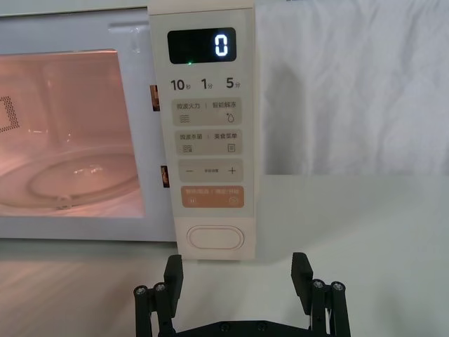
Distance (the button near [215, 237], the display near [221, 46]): 17.6 centimeters.
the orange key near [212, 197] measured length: 5.8 centimeters.
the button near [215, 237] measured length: 5.7 centimeters.
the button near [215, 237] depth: 27.8 centimeters.
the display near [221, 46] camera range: 21.0 centimeters.
